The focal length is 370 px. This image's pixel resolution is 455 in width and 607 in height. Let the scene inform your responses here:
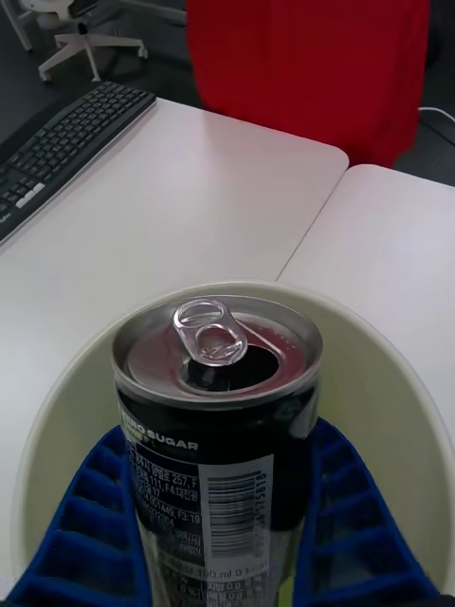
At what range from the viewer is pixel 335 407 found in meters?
0.247

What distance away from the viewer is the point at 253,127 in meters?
0.670

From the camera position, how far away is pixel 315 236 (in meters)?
0.528

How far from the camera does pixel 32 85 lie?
2.546m

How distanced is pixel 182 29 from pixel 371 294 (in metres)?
3.036

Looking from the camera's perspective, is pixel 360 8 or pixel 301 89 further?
pixel 301 89

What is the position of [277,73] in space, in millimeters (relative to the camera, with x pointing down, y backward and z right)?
(-378, -602, 83)

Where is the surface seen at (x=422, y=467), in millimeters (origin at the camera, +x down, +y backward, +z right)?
(78, -179, 95)

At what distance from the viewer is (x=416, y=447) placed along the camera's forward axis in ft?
0.604

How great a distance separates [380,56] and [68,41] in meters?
2.814

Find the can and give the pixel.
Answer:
[218, 408]

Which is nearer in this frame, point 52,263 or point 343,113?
point 52,263

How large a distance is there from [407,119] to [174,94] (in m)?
1.966

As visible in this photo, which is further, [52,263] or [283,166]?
[283,166]

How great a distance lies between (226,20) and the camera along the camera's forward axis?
58.3cm

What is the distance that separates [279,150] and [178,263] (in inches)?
10.83

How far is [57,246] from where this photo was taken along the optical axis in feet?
1.884

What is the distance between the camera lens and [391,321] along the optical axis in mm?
449
